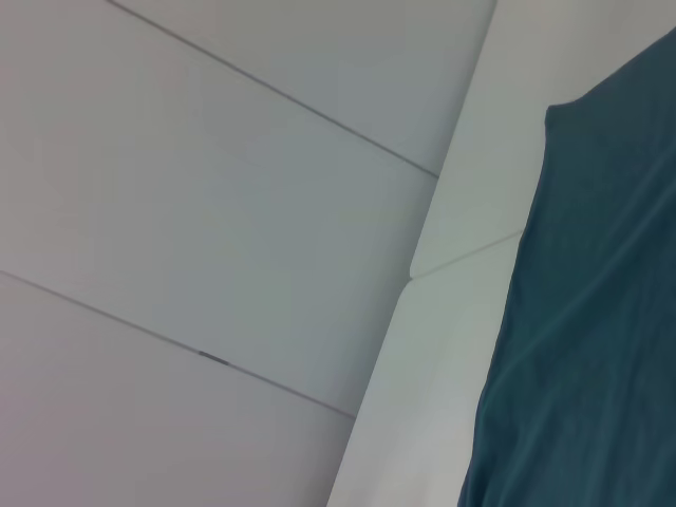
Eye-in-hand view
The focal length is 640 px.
From this vantage point, how far off is point 352,192 (cm)?

97.4 cm

How far away does point 499,421 sit from the point where this was shot (cm)?

54.2 cm

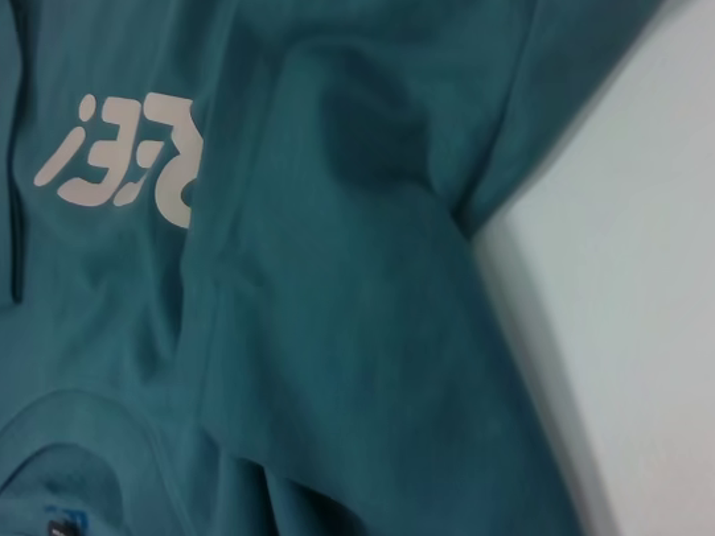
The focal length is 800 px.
From this vantage point, how far off is point 214,155 (cm)?

28.7 cm

How far away does point 373,106 sit from the point where this was shot (cm)?

25.9 cm

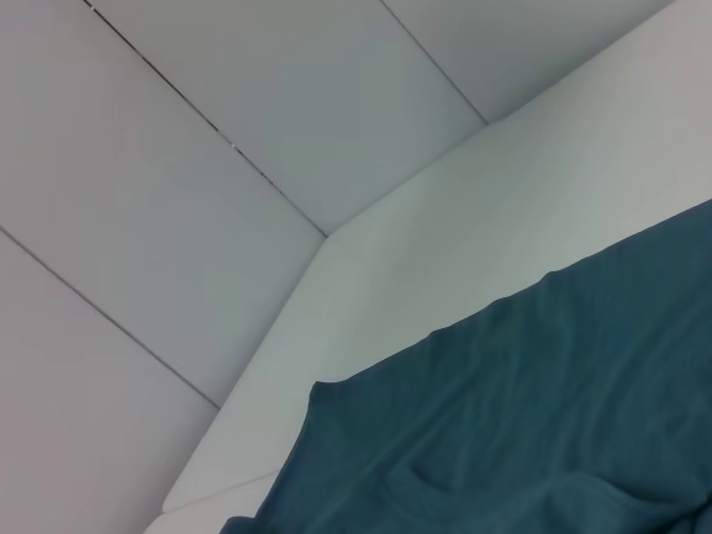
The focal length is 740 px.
From this vantage point, how far off is point 526,260 (cm)?

68.6 cm

How far away does point 169,247 sit from the point where this was shot (cm)?

116.7 cm

